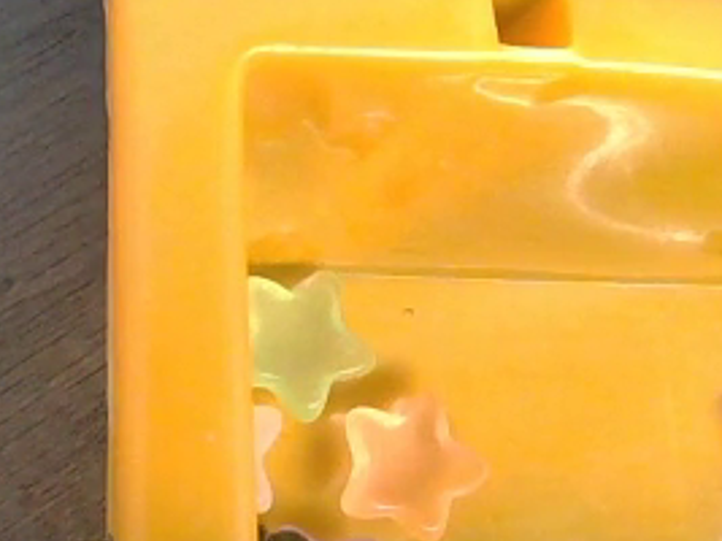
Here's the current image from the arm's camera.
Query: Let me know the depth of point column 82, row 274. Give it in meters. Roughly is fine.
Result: ~0.15 m
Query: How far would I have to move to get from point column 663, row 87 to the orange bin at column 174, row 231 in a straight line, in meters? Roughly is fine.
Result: ~0.05 m
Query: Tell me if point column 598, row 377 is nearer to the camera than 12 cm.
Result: nope
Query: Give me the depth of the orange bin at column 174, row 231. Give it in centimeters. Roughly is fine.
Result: ~8 cm
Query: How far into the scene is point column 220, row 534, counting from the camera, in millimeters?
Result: ~77 mm
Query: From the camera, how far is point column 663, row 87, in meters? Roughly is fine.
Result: ~0.10 m
